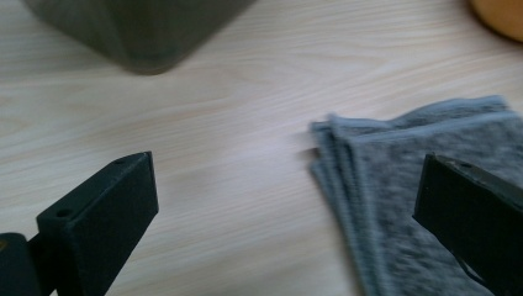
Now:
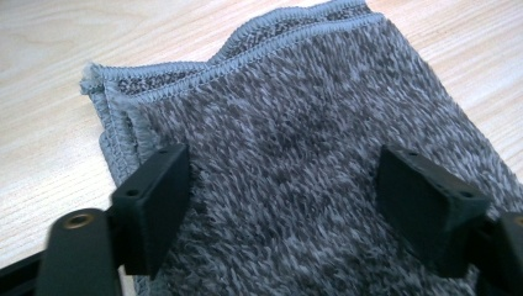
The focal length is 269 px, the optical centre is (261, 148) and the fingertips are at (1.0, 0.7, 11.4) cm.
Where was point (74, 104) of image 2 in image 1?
[283, 132]
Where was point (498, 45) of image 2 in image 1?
out of view
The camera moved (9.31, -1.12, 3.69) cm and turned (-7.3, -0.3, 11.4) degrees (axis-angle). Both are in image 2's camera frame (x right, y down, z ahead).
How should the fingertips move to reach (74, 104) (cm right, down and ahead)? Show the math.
In image 1: (283, 132)
Lens distortion: small
With the camera's turn undone = (283, 132) rotated by (7.3, 0.3, -11.4) degrees = (278, 93)
Shift in x = 278 - 74 = 204 px
Pixels from centre = 278 - 261 = 17 px
Depth = (focal length · move right - pixels from centre · move ahead) / shift = (269 · 9.31 - 17 · 3.69) / 204 = (2504.39 - 62.73) / 204 = 2441.66 / 204 = 12.0 cm
Right of the camera = (x - centre x) · depth / focal length = (74 - 261) · 12.0 / 269 = -8.3 cm
Down from the camera = (y - centre y) · depth / focal length = (104 - 148) · 12.0 / 269 = -2.0 cm
Offset = (right, down, depth) - fingertips = (-8.3, -2.0, 12.0) - (1.0, 0.7, 11.4) = (-9.3, -2.7, 0.6) cm
Between the fingers? no
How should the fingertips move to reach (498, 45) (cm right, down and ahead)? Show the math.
In image 1: out of view, so can't triangulate
Estimated depth ≈ 14.6 cm
Right of the camera ≈ 13.0 cm
Down from the camera ≈ -5.7 cm
Offset = (right, down, depth) - fingertips = (13.0, -5.7, 14.6) - (1.0, 0.7, 11.4) = (12.0, -6.4, 3.2) cm
Between the fingers? no
